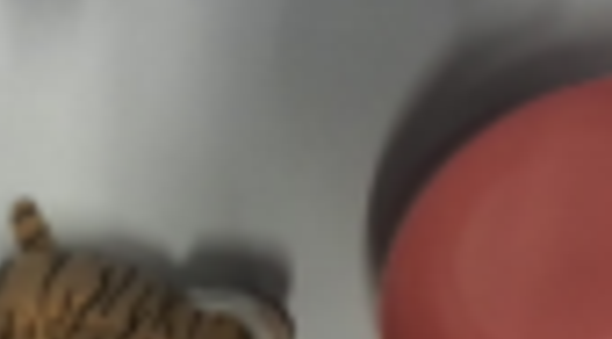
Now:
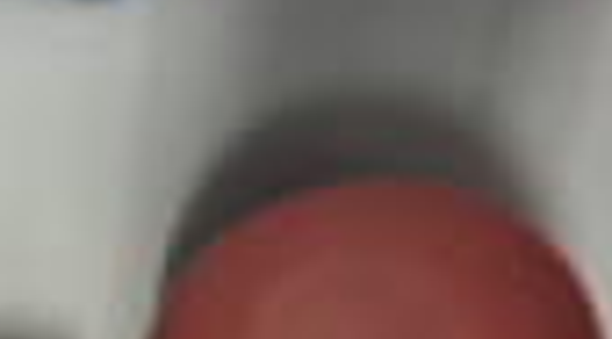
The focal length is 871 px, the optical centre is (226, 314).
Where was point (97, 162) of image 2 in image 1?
[310, 87]
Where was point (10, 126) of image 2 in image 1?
[224, 56]
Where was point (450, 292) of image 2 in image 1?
out of view
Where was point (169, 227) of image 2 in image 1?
[381, 148]
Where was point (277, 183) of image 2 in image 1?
[491, 98]
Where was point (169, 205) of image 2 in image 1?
[381, 127]
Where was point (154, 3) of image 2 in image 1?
out of view
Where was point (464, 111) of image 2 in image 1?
out of view
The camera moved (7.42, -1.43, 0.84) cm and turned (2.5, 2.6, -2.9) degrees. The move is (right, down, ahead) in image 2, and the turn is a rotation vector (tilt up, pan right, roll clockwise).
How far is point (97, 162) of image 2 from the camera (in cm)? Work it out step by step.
Same point in image 1: (310, 87)
Lens distortion: small
Corrected for the turn = (310, 87) rotated by (-2.5, -2.6, 2.9) degrees = (280, 131)
Disparity in x = 280 - 97 = 183 px
Pixels from centre = 280 - 226 = 54 px
Depth = (focal length · move right - pixels from centre · move ahead) / disparity = (871 · 7.42 - 54 · 0.84) / 183 = (6462.82 - 45.36) / 183 = 6417.46 / 183 = 35.1 cm
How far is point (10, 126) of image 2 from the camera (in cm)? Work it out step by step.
Same point in image 1: (224, 56)
Lens distortion: small
Corrected for the turn = (224, 56) rotated by (-2.5, -2.6, 2.9) degrees = (197, 96)
Disparity in x = 197 - 10 = 187 px
Pixels from centre = 197 - 226 = -29 px
Depth = (focal length · move right - pixels from centre · move ahead) / disparity = (871 · 7.42 - (-29) · 0.84) / 187 = (6462.82 - (-24.36)) / 187 = 6487.18 / 187 = 34.7 cm
